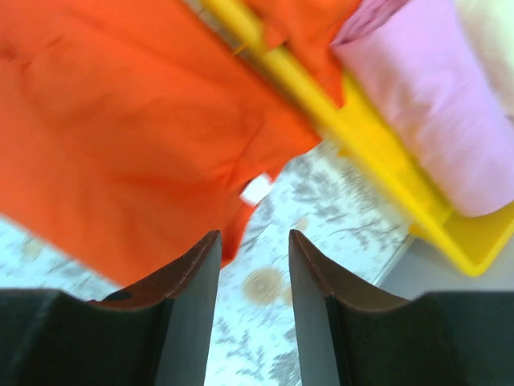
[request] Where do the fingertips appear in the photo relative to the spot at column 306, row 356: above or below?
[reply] above
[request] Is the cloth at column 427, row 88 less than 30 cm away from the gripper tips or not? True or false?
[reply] true
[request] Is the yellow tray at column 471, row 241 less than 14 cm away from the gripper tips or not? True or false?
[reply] false
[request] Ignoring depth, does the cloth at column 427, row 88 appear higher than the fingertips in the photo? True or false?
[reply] true
